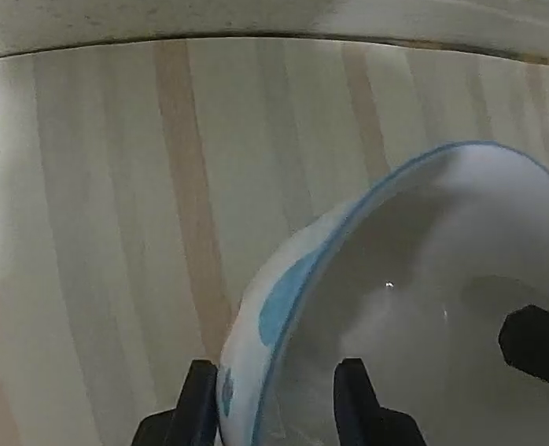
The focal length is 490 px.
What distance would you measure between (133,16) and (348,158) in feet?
0.38

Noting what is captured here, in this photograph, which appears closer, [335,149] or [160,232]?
[160,232]

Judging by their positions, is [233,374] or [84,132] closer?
[233,374]

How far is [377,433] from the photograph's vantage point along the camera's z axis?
8.5 centimetres

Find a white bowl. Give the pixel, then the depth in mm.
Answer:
(436, 366), 157 mm

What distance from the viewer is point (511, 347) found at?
14.9cm

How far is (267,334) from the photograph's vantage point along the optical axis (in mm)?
92

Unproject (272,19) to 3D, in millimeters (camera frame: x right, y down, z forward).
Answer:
(-1, -91, 204)

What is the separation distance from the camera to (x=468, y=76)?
0.27 metres

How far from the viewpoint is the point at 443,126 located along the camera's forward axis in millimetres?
257

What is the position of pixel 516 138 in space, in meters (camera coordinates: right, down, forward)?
(0.160, -0.057, 0.289)

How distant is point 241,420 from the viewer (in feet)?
0.29

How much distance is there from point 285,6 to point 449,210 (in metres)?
0.12

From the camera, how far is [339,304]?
0.15 metres

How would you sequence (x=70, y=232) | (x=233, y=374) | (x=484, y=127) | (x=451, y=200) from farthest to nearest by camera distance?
(x=484, y=127)
(x=70, y=232)
(x=451, y=200)
(x=233, y=374)

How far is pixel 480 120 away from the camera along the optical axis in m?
0.27

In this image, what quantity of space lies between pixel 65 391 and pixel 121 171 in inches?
3.41

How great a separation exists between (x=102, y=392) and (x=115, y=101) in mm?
113

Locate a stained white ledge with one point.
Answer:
(35, 20)
